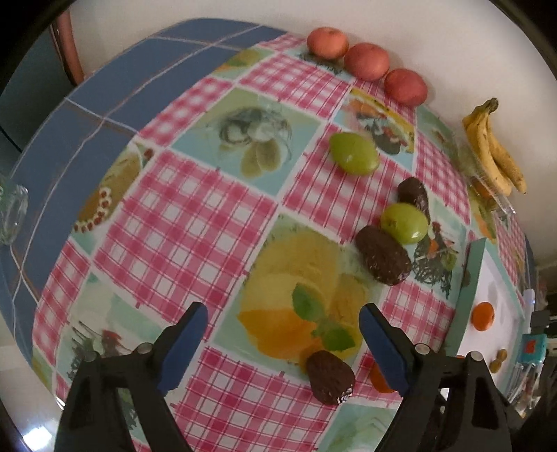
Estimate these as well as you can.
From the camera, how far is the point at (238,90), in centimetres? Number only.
20.1
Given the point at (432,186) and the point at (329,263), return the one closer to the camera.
point at (329,263)
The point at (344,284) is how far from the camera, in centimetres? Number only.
17.1
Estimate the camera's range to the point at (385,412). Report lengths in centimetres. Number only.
14.7
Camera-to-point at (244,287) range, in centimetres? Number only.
15.5
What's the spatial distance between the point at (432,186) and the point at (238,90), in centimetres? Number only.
26.9
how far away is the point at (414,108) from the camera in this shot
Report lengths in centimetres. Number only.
28.2
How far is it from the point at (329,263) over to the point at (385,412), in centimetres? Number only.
17.0
